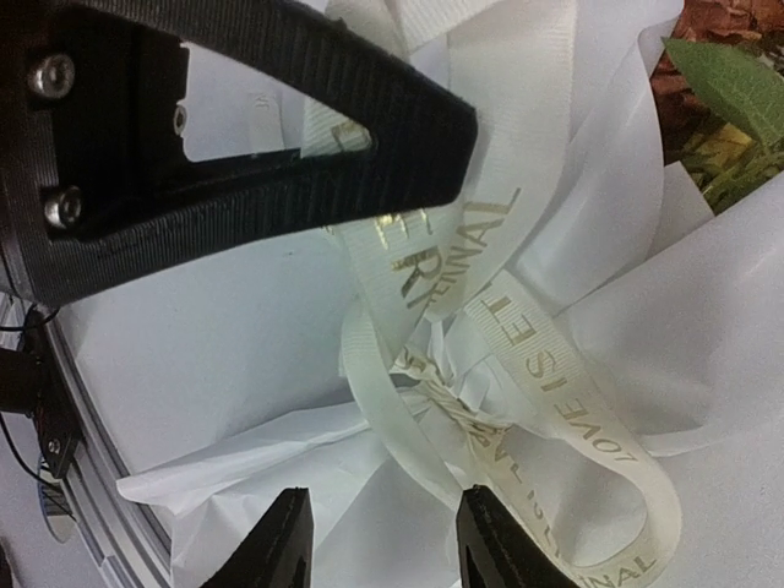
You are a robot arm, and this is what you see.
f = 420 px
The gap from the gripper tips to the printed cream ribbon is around nine centimetres.
